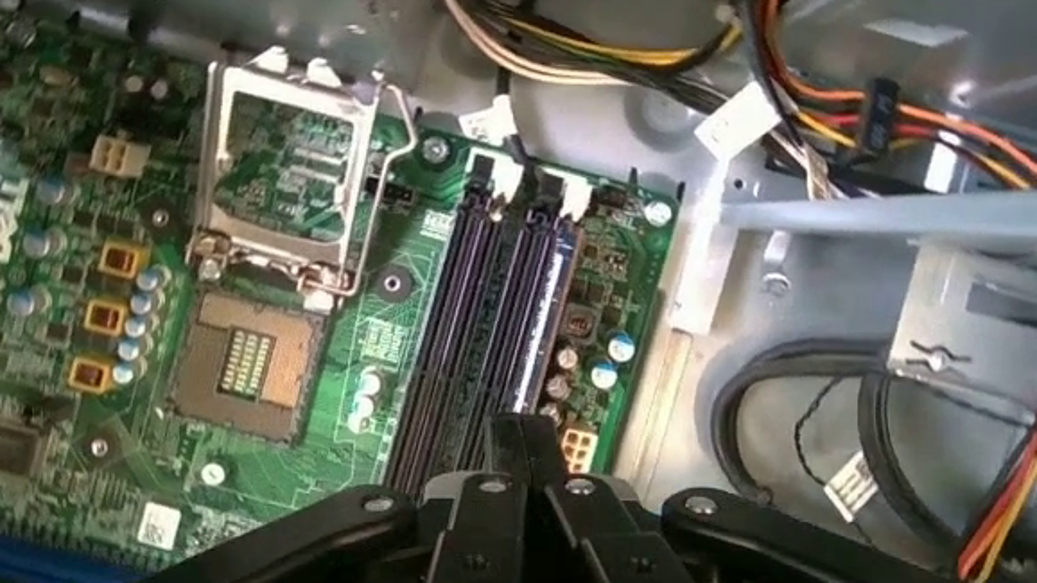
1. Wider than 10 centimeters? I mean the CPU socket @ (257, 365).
no
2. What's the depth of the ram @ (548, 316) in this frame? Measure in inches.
8.2 inches
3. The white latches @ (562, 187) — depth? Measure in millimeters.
205 millimeters
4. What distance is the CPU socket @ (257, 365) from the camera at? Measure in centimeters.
22.2 centimeters
